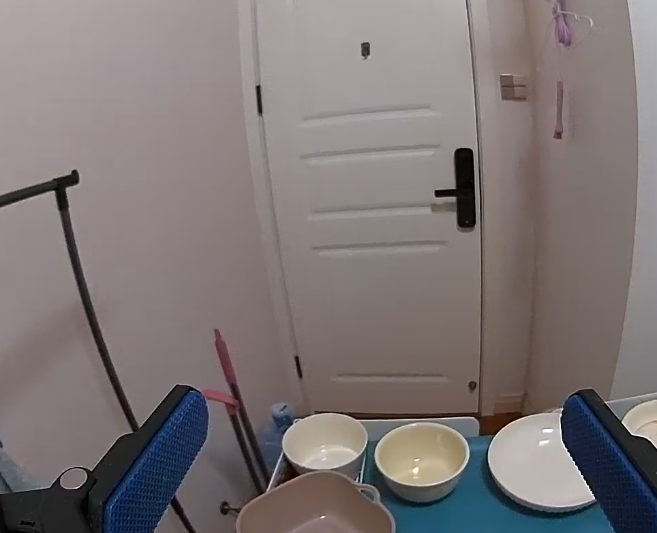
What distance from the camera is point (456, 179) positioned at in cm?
145.0

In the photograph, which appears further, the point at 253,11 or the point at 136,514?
the point at 253,11

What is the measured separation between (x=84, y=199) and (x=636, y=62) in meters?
1.083

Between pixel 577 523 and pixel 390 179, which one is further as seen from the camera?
pixel 390 179

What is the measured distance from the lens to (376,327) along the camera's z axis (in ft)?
5.666

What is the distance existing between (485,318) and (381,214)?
59.3cm

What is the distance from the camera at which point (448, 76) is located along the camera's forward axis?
4.406ft

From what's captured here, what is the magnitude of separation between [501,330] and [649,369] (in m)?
0.942

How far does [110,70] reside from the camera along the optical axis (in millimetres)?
836

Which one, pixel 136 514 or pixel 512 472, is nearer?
pixel 136 514

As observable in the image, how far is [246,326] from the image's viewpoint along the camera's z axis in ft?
5.064

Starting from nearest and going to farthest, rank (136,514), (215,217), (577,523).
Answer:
(136,514)
(577,523)
(215,217)

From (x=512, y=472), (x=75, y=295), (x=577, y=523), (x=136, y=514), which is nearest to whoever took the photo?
(x=136, y=514)

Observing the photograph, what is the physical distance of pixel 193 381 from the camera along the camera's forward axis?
117.6cm

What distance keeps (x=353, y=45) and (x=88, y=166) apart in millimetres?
1030

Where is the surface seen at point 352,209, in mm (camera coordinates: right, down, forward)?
(88, -219, 1591)

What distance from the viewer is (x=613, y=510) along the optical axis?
2.57 inches

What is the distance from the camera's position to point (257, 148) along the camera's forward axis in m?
1.592

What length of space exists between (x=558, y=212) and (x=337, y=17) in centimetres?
104.9

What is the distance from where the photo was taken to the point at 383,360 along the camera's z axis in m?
1.773

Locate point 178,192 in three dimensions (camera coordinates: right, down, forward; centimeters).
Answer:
(-44.1, -21.6, 116.2)

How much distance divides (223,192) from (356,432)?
1.029 meters

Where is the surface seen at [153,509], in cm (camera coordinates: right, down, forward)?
(-4.2, 5.4, 7.8)
